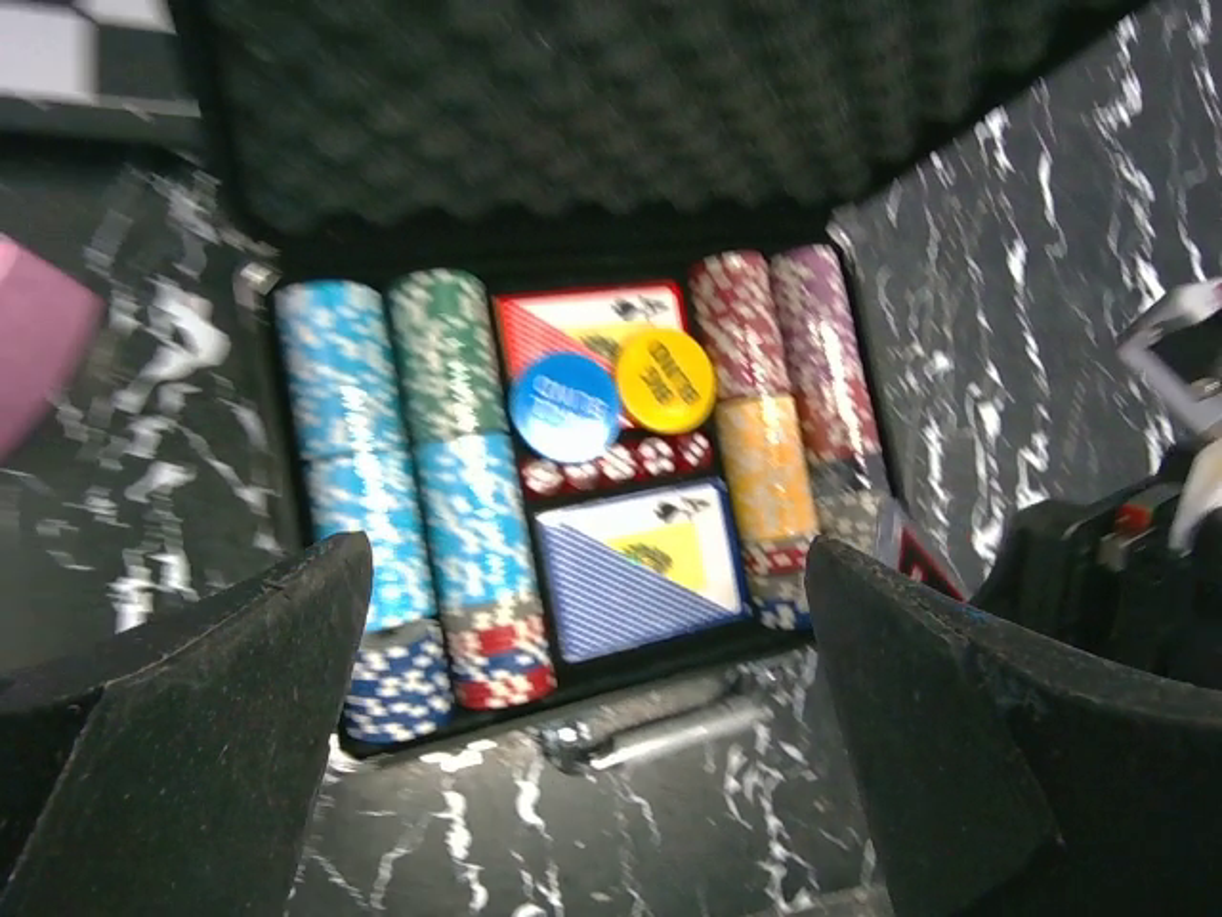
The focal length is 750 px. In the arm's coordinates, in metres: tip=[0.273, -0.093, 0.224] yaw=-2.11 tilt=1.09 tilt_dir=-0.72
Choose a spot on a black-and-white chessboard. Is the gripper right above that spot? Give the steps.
Black-and-white chessboard: pixel (86, 65)
Going straight down, the gripper lands at: (457, 579)
Error right in the image ≈ -0.155 m
Error up in the image ≈ 0.199 m
Image right, in the arm's axes = (cos(yaw), sin(yaw)) = (cos(-2.11), sin(-2.11)) = (-0.513, -0.858)
Image up, in the arm's axes = (-sin(yaw), cos(yaw)) = (0.858, -0.513)
Move = error right · image right + error up · image up = -0.155 · (-0.513, -0.858) + 0.199 · (0.858, -0.513) = (0.250, 0.031) m
New position = tip + move = (0.273, -0.093) + (0.250, 0.031) = (0.523, -0.062) m
Length of the move = √(0.250² + 0.031²) = 0.252 m
Lined up (within 0.02 m)? 0.252 ≥ 0.02, so no
